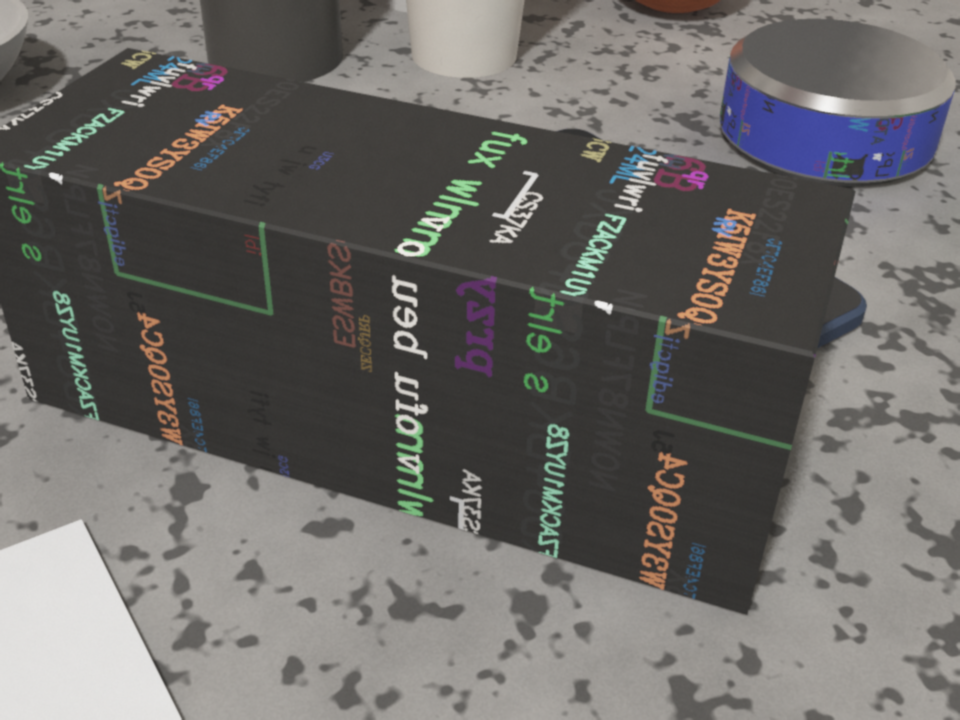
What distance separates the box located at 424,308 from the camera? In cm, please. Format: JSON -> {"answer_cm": 24.7}
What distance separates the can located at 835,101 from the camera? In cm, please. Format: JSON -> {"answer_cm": 40.8}
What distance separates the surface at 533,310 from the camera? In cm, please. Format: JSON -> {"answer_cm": 23.7}
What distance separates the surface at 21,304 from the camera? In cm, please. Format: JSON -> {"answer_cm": 29.7}
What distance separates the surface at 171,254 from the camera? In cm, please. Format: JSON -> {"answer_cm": 26.6}
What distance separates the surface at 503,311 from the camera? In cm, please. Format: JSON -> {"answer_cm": 24.0}
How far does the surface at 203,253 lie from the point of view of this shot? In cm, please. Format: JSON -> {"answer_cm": 26.2}
